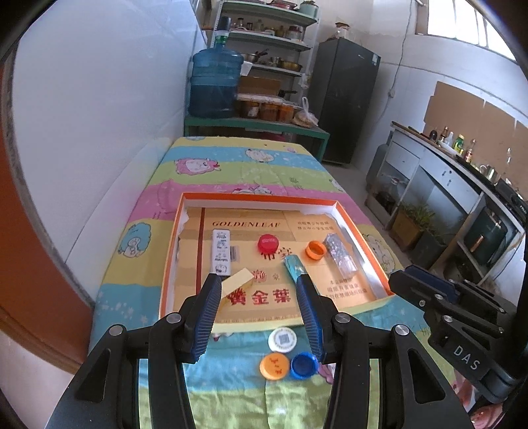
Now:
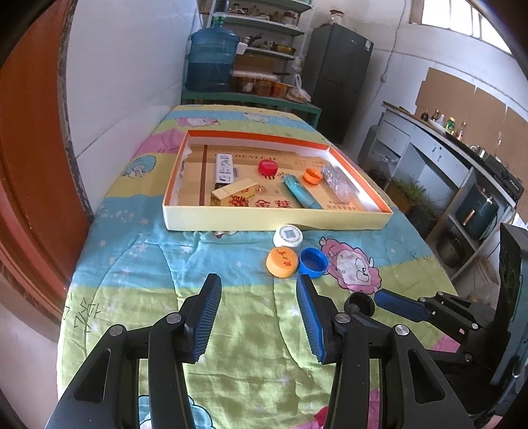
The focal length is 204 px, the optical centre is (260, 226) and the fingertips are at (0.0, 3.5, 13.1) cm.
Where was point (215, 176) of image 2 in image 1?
[212, 262]
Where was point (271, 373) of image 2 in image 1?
out of view
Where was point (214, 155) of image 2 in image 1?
[211, 229]
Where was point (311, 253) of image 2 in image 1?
[303, 356]
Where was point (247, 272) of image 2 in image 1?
[241, 376]
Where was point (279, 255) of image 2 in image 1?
[272, 363]
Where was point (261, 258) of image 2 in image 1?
[255, 363]
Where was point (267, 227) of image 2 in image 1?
[263, 328]
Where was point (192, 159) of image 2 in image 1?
[188, 232]
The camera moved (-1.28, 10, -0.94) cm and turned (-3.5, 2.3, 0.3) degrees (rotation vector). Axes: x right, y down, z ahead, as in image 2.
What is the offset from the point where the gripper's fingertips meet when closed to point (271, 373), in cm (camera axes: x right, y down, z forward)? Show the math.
Match in image 1: out of view, so can't triangulate
Estimated depth ~ 12.0 cm
Right of the camera ~ 0.8 cm
Down from the camera ~ 10.6 cm
Offset = (right, down, depth) - fingertips = (0.8, 10.6, 12.0) - (0.0, 3.5, 13.1) = (0.8, 7.1, -1.1) cm
Would the fingertips close on that exact spot? no
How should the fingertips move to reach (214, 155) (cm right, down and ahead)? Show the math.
Match in image 1: (211, 229)
Lens distortion: small
Without the rotation = (211, 229) rotated by (3.5, -2.3, -0.3) degrees = (202, 217)
Shift in y = 217 - 155 = 62 px
Pixels from centre = 217 - 226 = -9 px
Depth = (focal length * move down - pixels from centre * move ahead) / shift = (204 * 10 - (-9) * (-0.94)) / 62 = (2040 - 8.46) / 62 = 2031.54 / 62 = 32.8 cm
Right of the camera ~ -7.7 cm
Down from the camera ~ -12.0 cm
Offset = (right, down, depth) - fingertips = (-7.7, -12.0, 32.8) - (0.0, 3.5, 13.1) = (-7.7, -15.5, 19.7) cm
Would the fingertips close on that exact spot? no
